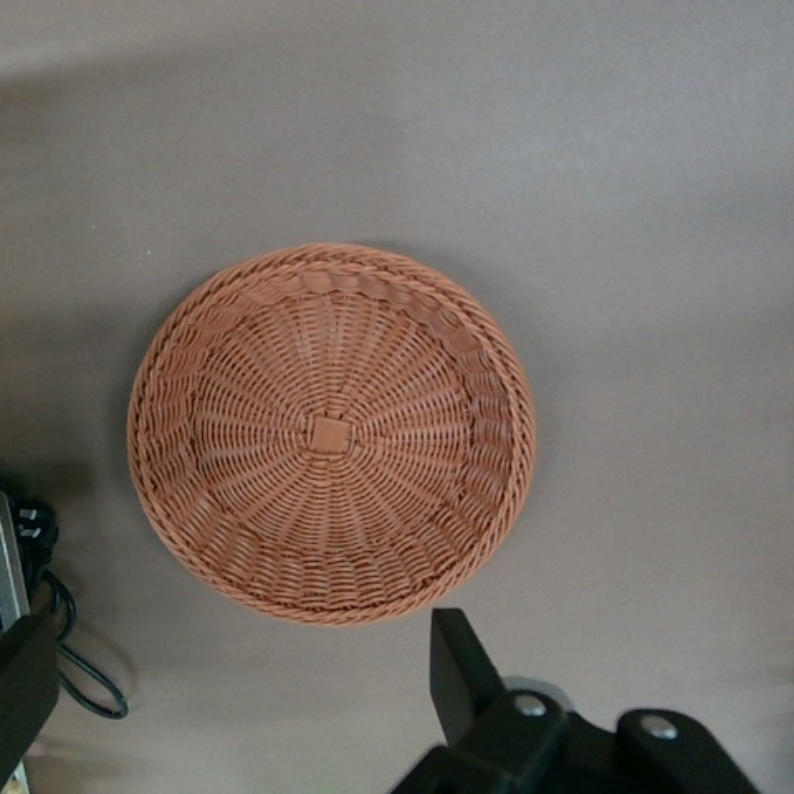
The width across the reddish-brown wicker basket works out to 11.2 in.
